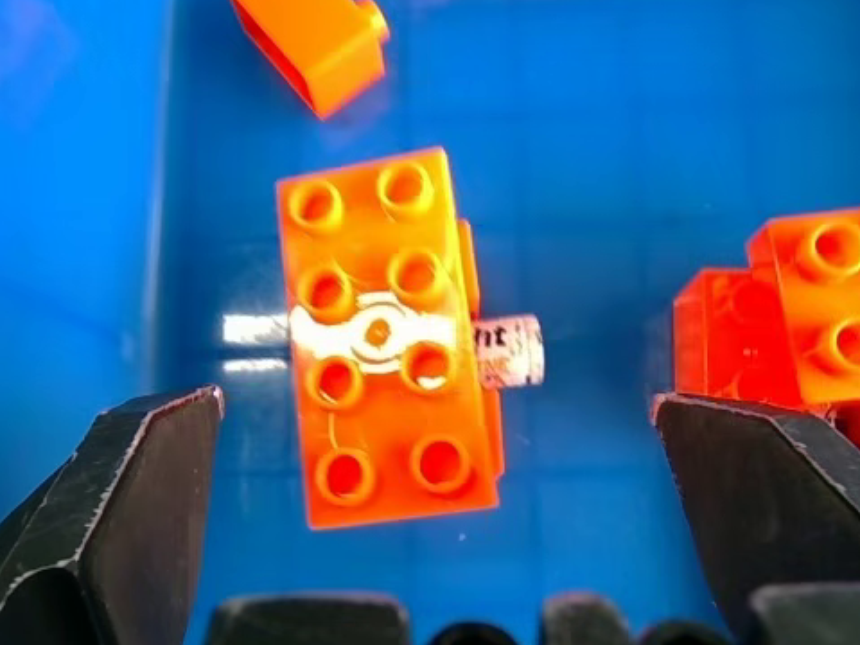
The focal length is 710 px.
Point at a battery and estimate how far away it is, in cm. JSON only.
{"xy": [510, 351], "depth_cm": 12.6}
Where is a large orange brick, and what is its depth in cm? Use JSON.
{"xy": [385, 336], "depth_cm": 10.9}
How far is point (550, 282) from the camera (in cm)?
14.2
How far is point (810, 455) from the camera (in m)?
0.07
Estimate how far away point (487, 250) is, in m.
0.14
